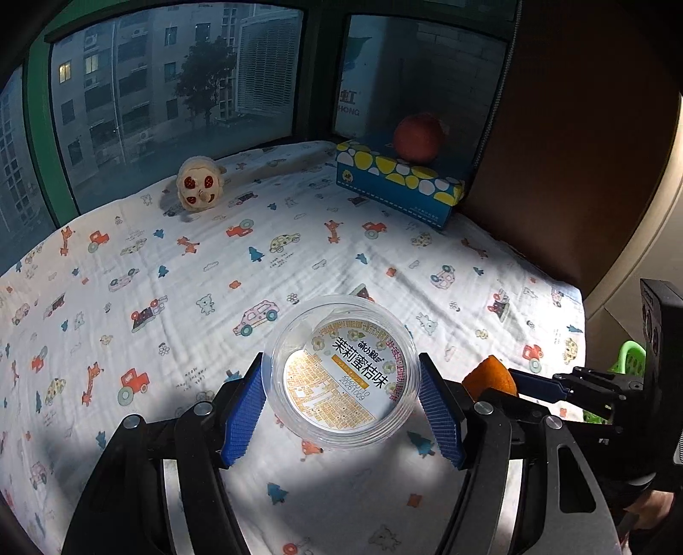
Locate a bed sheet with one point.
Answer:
(179, 273)

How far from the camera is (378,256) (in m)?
0.338

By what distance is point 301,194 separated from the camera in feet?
1.423

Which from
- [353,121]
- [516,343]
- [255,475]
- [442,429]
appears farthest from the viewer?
[353,121]

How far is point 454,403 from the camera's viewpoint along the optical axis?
78 mm

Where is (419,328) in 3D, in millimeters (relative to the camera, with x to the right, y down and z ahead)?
(85, 40, 274)

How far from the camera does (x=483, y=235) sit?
0.398 meters

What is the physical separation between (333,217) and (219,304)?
0.712 ft

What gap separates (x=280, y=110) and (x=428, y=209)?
45.4 centimetres

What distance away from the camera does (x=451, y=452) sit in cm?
6.8

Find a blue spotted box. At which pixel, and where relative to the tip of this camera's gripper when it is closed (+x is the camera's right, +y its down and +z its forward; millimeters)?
(396,188), offset (90, -200, 264)

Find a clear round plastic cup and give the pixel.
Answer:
(343, 376)

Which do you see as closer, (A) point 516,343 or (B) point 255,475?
(B) point 255,475

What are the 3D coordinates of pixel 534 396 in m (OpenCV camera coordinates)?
(0.152, 0.083, 0.153)

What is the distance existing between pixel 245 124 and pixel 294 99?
0.512 feet

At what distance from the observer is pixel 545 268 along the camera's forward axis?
369 millimetres

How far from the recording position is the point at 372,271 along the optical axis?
0.322 metres

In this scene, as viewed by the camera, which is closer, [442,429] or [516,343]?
[442,429]

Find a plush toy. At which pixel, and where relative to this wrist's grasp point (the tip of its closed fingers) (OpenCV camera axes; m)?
(198,188), offset (-0.214, -0.189, 0.201)

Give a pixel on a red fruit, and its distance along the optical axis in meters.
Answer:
(418, 136), 0.336 meters

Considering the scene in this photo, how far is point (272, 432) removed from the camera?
0.619 ft

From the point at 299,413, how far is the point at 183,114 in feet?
1.769
